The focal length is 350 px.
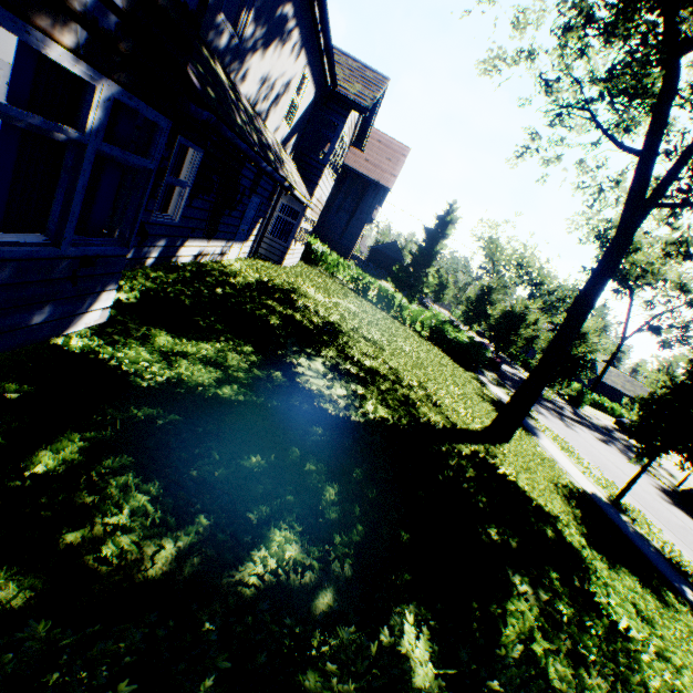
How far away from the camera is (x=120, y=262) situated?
4313 millimetres

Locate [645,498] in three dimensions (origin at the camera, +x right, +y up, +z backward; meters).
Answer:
(13.79, -7.03, -16.27)

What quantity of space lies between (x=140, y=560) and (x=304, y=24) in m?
11.5

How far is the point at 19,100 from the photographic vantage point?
2.89 meters

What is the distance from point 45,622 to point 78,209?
330 centimetres

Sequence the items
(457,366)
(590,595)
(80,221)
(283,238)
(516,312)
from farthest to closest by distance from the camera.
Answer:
(516,312) → (457,366) → (283,238) → (590,595) → (80,221)

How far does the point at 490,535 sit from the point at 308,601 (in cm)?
360

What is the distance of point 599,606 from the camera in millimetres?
5482

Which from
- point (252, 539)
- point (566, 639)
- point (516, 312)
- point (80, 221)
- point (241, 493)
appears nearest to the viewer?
point (252, 539)

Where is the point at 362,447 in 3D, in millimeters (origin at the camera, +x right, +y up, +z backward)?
(238, -1525, -5305)

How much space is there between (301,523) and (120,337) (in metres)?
3.27

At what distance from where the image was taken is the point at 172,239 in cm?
767

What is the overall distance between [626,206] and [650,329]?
118 ft

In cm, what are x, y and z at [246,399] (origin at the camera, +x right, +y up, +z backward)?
(-135, -71, -475)

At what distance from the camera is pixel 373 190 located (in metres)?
26.1

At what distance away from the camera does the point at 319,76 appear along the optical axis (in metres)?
11.8

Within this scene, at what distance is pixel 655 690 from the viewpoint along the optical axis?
4490 mm

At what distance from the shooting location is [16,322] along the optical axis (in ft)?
10.7

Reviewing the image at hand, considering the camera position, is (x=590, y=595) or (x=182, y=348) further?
(x=590, y=595)

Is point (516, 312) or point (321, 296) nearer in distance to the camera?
point (321, 296)

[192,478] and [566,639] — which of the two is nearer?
[192,478]

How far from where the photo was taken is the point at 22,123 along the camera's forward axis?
255 centimetres

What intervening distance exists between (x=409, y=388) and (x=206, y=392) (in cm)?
671
